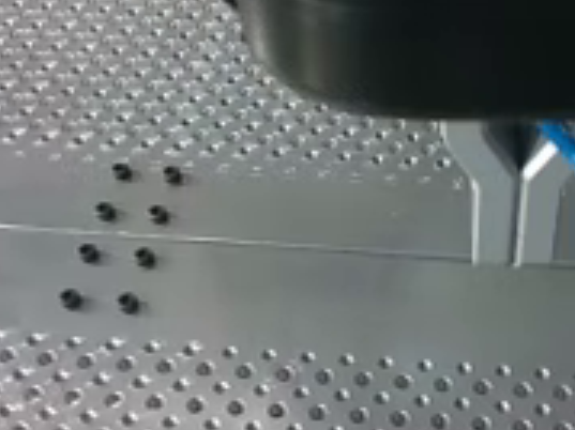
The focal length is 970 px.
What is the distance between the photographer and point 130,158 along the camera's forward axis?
60.3cm

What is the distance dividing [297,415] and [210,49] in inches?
10.92

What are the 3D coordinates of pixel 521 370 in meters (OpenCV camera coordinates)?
(0.118, 0.079, 0.484)

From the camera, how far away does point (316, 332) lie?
51.3cm

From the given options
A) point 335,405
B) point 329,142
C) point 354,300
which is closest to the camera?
point 335,405

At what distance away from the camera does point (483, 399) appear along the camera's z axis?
477 millimetres

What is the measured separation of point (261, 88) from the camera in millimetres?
633

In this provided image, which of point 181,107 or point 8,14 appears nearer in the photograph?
point 181,107

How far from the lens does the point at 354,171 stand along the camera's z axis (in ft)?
1.90

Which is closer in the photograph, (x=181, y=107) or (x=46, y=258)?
(x=46, y=258)

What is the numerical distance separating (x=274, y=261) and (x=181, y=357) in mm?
73

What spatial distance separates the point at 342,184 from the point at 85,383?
0.18 m

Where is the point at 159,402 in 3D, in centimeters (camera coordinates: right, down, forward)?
(-6.2, 9.2, 50.1)

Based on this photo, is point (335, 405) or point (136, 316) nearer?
point (335, 405)

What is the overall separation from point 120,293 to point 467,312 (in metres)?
0.18

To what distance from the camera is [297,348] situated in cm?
50.7

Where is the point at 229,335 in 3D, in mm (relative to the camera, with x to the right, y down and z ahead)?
(-29, 62, 517)

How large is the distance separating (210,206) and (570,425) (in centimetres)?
23.7

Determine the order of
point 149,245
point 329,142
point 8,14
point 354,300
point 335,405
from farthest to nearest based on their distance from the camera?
point 8,14
point 329,142
point 149,245
point 354,300
point 335,405

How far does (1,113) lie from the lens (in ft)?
2.09

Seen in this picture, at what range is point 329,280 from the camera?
20.96 inches

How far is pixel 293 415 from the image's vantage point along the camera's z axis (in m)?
0.48

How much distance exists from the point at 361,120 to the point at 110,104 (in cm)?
15.7
